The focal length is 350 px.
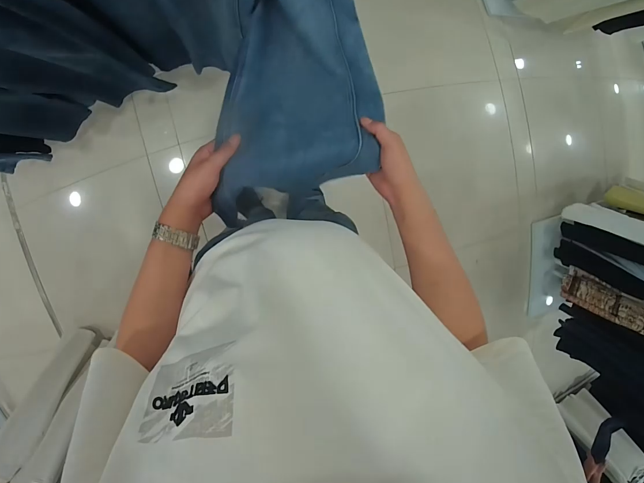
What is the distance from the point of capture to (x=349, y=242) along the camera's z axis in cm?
41.6

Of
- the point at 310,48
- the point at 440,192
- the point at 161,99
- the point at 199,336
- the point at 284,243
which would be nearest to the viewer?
the point at 199,336

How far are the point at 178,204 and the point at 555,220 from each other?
5.643 ft

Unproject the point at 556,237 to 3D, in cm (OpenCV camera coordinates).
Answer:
(122.8, -2.0, 153.6)

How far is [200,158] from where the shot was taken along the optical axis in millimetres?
462

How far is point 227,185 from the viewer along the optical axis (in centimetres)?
47.4

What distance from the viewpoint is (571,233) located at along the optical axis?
1502mm

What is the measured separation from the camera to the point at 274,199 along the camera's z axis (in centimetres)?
146.0

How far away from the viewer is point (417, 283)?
49.2 cm

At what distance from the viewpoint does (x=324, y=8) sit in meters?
0.467

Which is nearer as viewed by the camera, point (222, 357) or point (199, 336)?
point (222, 357)

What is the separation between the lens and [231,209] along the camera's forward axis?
1.652 ft

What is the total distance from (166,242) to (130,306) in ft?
0.321

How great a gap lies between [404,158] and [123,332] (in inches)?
17.56

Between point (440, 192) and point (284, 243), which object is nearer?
point (284, 243)

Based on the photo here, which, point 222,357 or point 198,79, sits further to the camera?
point 198,79

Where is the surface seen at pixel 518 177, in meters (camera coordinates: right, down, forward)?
(1.055, -0.333, 1.642)

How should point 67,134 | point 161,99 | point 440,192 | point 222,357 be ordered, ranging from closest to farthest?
point 222,357 → point 67,134 → point 161,99 → point 440,192

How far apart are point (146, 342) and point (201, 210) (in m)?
0.196

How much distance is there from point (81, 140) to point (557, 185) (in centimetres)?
235.4

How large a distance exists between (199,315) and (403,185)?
32.2 cm

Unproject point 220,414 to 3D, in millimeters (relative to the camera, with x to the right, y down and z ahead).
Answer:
(-67, 121, 216)

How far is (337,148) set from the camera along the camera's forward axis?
489mm
